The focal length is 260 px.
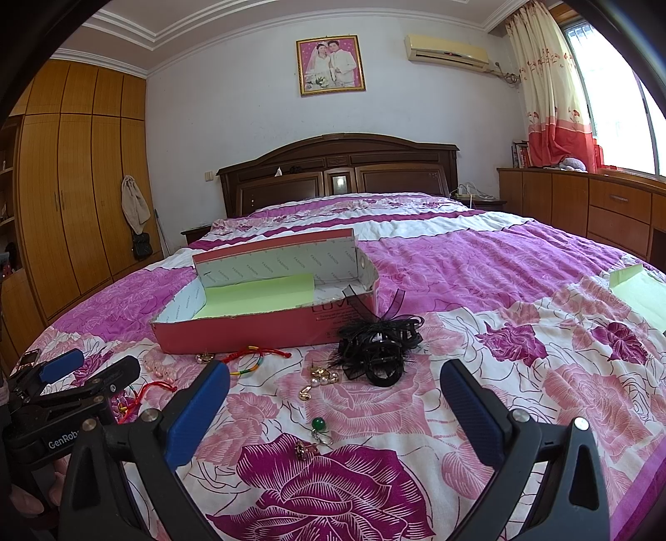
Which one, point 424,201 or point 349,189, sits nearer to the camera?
point 424,201

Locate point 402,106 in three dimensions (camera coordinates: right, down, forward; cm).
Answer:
(58.0, -155.3, 170.0)

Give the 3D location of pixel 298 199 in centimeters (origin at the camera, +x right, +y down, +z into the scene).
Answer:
(-28.0, -71.1, 191.8)

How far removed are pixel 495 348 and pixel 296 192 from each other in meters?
1.953

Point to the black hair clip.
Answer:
(381, 350)

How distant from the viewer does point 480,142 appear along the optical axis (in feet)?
5.780

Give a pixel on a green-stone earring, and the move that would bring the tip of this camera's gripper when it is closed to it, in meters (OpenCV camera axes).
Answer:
(319, 429), offset (-0.011, 0.061, 0.031)

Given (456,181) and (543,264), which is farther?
(456,181)

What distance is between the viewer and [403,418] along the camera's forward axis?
15.4cm

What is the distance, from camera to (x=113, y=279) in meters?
1.559

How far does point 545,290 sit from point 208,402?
420mm

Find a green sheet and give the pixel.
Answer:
(641, 291)

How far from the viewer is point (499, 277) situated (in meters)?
0.348

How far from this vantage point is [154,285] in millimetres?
550

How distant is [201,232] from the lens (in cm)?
184.9

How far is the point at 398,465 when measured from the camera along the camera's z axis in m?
0.119

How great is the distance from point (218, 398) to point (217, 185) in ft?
7.803

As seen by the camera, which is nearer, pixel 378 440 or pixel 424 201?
pixel 378 440

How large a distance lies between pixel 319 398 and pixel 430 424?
0.089 metres

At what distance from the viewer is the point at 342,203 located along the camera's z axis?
148.7 centimetres
